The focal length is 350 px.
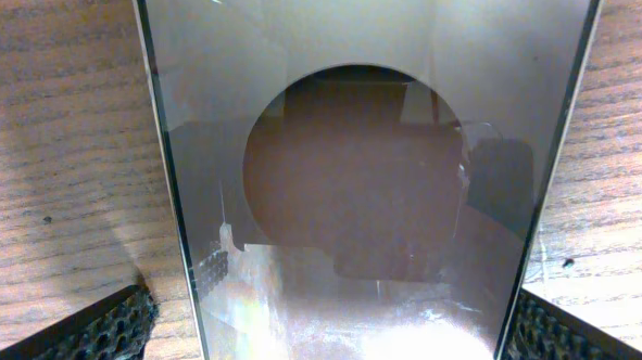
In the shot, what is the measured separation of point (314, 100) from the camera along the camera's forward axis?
0.250 ft

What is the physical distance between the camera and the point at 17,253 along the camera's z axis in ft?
0.30

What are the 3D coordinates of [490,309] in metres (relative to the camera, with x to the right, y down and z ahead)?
(0.047, 0.036, 0.096)

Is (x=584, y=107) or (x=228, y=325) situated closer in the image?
(x=584, y=107)

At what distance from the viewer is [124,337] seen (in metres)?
0.09

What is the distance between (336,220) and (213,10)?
2.09 inches

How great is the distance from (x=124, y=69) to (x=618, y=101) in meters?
0.10

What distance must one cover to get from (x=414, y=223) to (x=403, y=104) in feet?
0.10

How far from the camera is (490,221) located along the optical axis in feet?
0.28

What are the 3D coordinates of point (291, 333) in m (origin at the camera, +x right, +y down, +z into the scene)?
(-0.008, 0.044, 0.101)

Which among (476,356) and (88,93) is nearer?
(88,93)

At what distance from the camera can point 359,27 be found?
7.0 centimetres

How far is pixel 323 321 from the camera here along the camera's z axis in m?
0.10

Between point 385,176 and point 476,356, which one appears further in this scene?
point 476,356

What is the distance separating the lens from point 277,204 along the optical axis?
8.6cm

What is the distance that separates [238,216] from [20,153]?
0.05m

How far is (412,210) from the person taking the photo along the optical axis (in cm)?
8.6

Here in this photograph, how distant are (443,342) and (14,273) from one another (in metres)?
0.12

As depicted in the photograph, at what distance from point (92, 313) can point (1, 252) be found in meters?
0.04

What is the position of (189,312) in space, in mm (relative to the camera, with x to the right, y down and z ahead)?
(-37, 37, 98)

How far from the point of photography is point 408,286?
9.4cm
